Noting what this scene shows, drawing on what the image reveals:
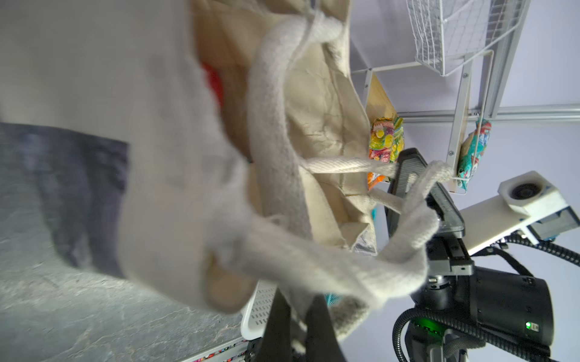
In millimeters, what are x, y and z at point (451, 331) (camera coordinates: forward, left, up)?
(236, -183, -167)

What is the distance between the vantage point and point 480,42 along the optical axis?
45.0 centimetres

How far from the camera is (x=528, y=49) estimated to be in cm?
43.4

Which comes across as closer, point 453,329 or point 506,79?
point 453,329

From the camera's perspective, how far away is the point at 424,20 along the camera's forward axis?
0.920 feet

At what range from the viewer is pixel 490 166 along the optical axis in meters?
0.63

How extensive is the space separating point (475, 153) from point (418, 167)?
36.9 cm

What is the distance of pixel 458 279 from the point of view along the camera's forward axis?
23.1 cm

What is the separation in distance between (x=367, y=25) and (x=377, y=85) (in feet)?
0.48

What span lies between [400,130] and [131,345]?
0.74 metres

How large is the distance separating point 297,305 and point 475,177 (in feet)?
2.70

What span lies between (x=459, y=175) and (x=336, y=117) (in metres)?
0.43

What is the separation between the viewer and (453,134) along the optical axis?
0.35 meters

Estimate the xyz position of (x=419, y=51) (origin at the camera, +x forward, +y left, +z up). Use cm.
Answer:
(34.9, -21.6, 20.4)

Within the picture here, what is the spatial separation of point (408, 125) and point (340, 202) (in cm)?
75.4

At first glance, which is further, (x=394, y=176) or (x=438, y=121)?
(x=438, y=121)

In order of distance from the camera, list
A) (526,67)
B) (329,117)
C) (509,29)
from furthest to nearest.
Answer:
1. (526,67)
2. (509,29)
3. (329,117)

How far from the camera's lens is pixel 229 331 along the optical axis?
0.45 meters

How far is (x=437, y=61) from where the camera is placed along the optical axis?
326 millimetres

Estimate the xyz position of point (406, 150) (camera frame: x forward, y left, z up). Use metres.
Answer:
(0.199, -0.110, 0.025)

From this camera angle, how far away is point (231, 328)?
17.98 inches

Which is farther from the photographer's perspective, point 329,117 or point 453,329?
point 453,329

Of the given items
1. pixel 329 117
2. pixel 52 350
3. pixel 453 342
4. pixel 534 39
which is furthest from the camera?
pixel 534 39
